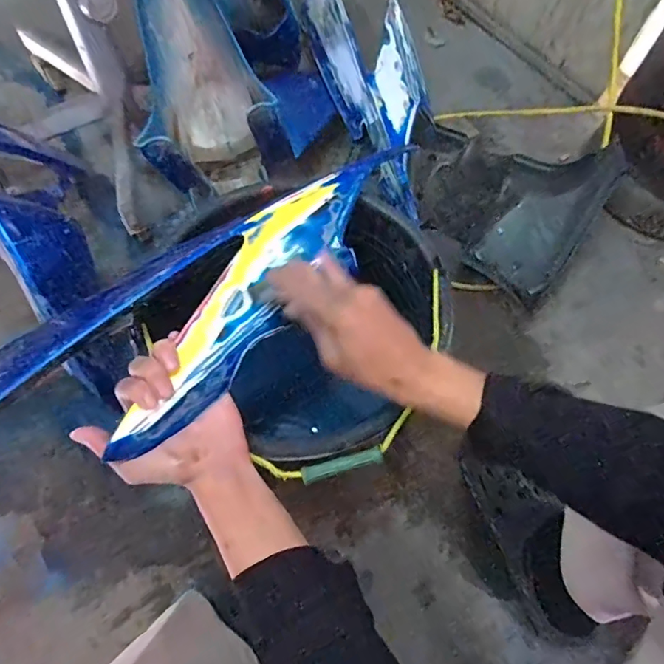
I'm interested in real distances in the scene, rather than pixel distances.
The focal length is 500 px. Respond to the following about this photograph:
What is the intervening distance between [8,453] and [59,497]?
0.094m

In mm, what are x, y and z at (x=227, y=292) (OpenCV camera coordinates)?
(-96, -36, 467)

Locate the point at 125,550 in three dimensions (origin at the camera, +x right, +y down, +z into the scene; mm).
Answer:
(-276, 293, 679)

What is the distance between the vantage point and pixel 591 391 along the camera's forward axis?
78.1 centimetres

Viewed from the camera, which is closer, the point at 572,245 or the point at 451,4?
the point at 572,245

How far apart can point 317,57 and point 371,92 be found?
204mm

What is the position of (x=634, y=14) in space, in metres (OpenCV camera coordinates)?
(0.549, -0.575, 0.900)

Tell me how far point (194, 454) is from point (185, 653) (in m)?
0.175

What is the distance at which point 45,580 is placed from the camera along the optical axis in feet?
2.188

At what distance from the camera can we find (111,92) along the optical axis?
2.785ft

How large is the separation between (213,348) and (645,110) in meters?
0.753

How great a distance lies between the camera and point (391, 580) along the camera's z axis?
673 millimetres

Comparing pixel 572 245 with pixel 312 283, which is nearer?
pixel 312 283

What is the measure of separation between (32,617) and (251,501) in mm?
452

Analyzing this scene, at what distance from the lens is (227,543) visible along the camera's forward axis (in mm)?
402

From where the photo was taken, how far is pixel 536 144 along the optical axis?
3.239 ft

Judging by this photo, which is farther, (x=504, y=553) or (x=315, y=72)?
(x=315, y=72)

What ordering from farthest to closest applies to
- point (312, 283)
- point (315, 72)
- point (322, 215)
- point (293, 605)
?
point (315, 72) > point (322, 215) > point (312, 283) > point (293, 605)

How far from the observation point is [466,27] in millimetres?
1169

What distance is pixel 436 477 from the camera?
2.303 feet

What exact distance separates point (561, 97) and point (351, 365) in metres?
0.920

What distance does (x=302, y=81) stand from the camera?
3.092 ft

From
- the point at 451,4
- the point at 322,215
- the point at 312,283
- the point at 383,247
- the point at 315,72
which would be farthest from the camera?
the point at 451,4
